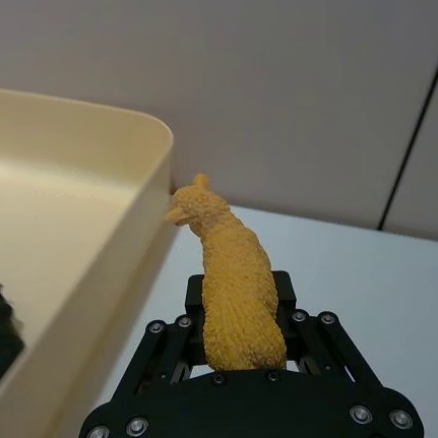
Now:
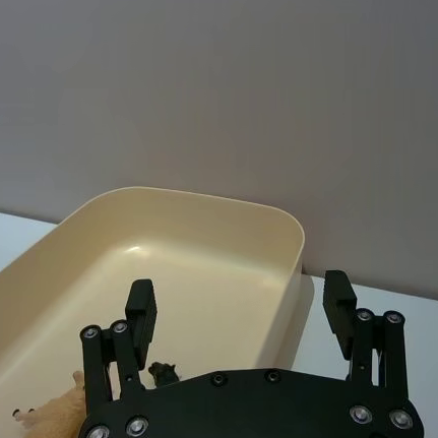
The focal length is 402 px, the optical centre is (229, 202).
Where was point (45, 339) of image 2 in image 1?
out of view
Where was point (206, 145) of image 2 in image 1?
[57, 28]
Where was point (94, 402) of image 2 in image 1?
on the gripper
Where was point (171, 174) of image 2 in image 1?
[14, 69]
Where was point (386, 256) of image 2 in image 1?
[260, 171]
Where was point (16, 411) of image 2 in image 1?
out of view
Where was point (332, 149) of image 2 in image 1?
[204, 36]
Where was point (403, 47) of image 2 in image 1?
out of view
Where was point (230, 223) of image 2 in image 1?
[88, 131]
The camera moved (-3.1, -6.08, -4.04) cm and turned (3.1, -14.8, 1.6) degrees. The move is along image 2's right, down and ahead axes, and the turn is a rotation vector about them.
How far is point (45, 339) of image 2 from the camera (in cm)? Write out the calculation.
Match in image 1: out of view, so can't triangulate
Depth by eye ≈ 38.5 cm
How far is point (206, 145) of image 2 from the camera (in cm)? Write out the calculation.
Match in image 1: (57, 28)
Lens distortion: small
With the camera's turn undone = (57, 28) rotated by (-3.1, 14.8, -1.6) degrees = (168, 68)
Parallax in y = 68 - 145 = -77 px
Pixels from centre = 68 - 202 = -134 px
Depth = (focal length · move down - pixels from centre · move ahead) / parallax = (402 · (-6.08) - (-134) · (-4.04)) / (-77) = (-2444.16 - 541.36) / (-77) = -2985.52 / (-77) = 38.8 cm
